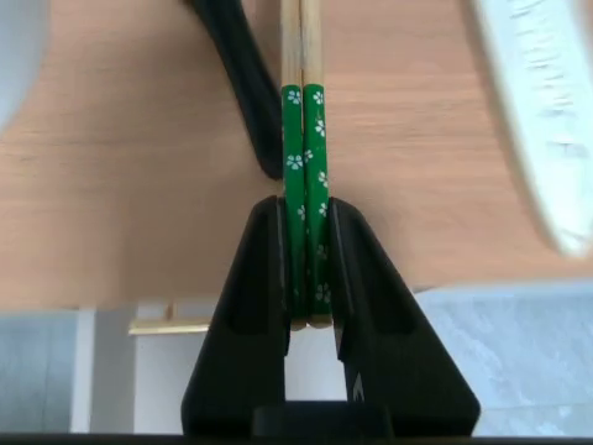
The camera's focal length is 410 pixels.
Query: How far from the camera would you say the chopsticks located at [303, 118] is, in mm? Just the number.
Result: 140
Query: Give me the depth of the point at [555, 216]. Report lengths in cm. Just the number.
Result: 21.3
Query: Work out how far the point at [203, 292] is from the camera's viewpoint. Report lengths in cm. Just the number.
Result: 18.9
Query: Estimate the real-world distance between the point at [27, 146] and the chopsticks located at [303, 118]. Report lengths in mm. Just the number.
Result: 145
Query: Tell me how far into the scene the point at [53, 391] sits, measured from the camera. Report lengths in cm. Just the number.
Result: 88.8
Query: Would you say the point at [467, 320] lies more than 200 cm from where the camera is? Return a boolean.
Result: False
